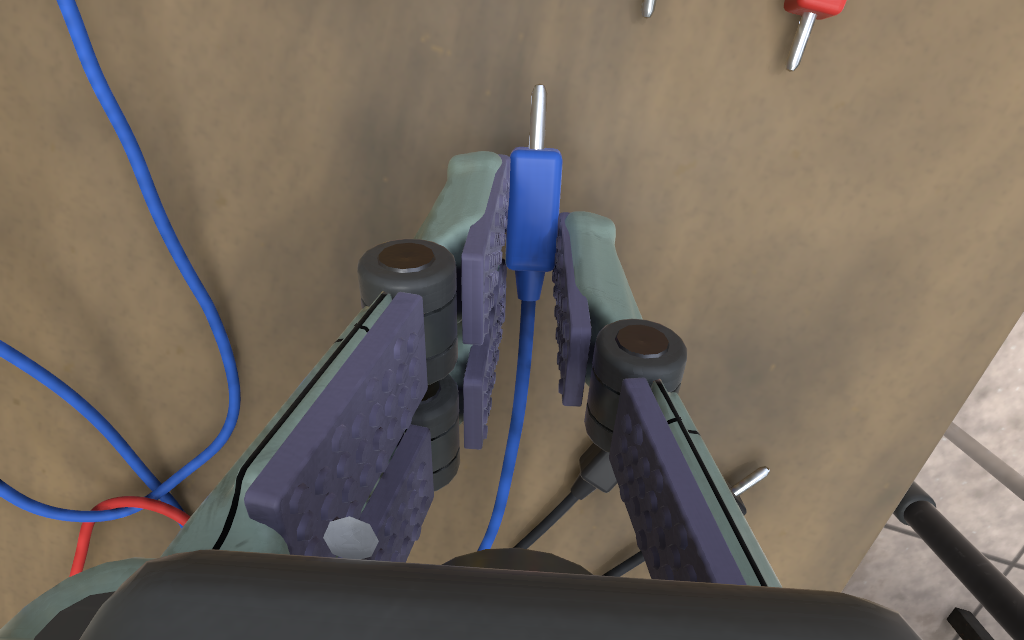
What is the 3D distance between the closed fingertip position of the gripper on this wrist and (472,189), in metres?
0.027

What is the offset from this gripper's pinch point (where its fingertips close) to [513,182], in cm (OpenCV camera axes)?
(-0.3, -2.2, 0.3)

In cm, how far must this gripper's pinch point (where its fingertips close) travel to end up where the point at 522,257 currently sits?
1.1

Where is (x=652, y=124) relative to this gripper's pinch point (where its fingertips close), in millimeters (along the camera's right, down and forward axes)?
(36, -46, 38)

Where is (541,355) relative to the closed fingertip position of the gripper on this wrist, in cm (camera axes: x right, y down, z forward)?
(0.6, 2.0, 6.3)

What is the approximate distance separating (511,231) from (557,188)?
0.014 meters

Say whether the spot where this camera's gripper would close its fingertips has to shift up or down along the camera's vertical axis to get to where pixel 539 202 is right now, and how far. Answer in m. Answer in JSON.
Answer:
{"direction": "up", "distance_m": 0.018}

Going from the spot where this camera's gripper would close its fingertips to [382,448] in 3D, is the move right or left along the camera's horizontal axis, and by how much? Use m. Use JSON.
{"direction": "left", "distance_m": 0.021}

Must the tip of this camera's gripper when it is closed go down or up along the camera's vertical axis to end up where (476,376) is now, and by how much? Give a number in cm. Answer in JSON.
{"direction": "down", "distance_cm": 1.9}

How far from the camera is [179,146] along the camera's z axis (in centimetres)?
17.8

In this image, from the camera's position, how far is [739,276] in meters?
0.184

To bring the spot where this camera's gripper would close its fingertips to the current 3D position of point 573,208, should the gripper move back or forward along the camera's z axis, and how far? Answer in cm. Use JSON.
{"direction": "forward", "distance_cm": 4.7}

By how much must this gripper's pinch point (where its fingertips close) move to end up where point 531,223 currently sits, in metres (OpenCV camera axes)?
(0.001, -0.013, 0.006)

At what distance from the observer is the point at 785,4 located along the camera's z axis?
156 millimetres

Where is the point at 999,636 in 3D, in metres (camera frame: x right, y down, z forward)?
(1.032, 0.670, 1.276)

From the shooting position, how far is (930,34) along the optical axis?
0.160m

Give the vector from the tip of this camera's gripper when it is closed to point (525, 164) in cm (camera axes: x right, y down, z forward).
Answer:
(-0.1, -2.6, 0.2)

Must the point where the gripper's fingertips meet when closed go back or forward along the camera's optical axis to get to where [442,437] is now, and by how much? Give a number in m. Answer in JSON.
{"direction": "back", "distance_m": 0.027}

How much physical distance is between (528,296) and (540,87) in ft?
0.157
